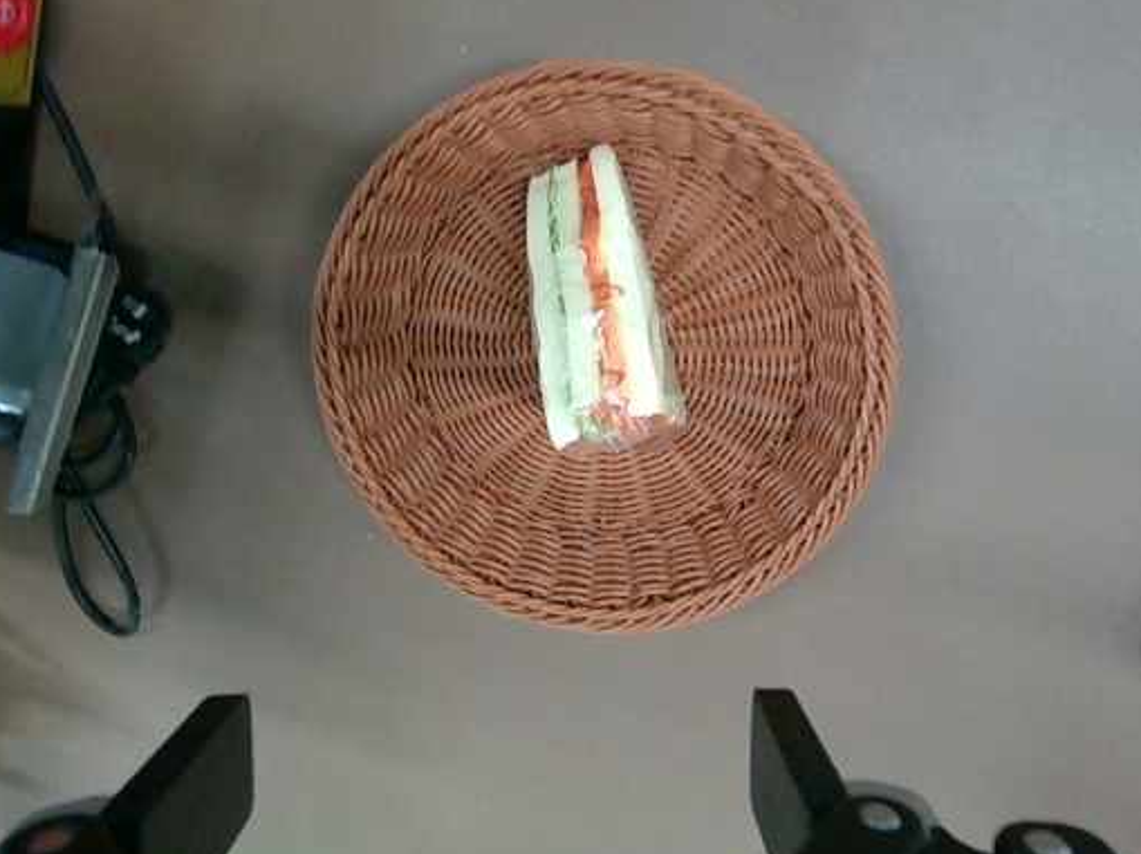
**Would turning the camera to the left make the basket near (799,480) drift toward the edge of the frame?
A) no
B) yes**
B

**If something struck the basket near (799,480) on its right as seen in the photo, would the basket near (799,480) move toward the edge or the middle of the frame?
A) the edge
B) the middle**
B

